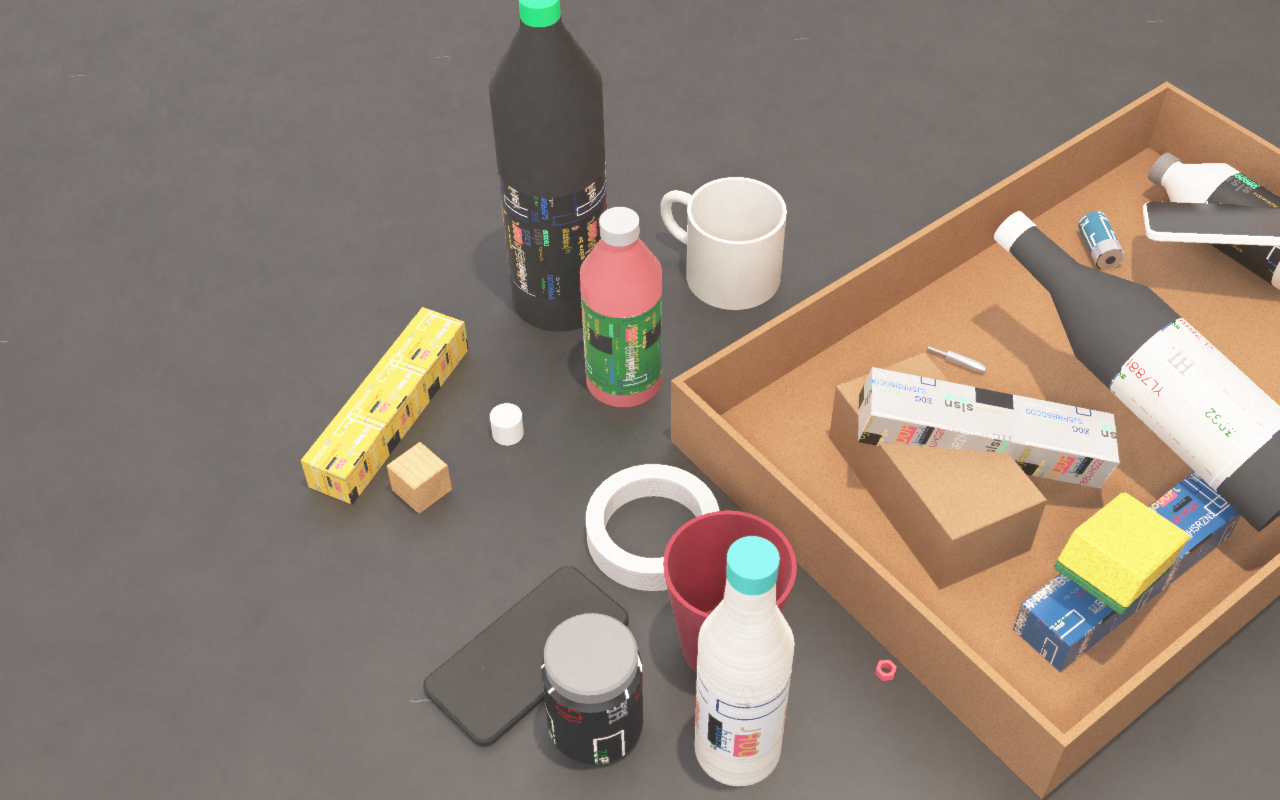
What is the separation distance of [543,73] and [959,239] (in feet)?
1.38

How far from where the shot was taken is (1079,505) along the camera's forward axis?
1145 mm

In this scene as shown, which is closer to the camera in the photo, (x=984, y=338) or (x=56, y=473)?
(x=56, y=473)

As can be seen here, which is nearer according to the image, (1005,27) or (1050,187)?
(1050,187)

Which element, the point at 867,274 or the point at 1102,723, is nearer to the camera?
the point at 1102,723

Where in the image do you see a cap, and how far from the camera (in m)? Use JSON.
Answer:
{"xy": [506, 424], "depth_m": 1.180}

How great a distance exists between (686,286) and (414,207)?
278mm

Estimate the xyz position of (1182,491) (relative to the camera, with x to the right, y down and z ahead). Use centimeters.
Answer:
(41.1, 6.9, 110.8)

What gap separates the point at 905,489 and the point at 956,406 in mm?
74

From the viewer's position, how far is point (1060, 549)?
1119mm

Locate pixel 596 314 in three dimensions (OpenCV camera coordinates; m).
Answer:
(-0.034, -0.067, 1.145)

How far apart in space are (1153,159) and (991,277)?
0.793ft

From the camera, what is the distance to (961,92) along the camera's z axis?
1.49 meters

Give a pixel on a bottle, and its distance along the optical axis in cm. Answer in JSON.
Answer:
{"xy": [622, 313], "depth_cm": 113.5}

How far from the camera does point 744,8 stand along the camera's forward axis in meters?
1.59

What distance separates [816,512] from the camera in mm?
1055

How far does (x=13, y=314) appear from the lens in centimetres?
129.9

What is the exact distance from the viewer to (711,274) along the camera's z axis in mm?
1268

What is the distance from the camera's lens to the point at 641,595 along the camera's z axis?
1.10 metres
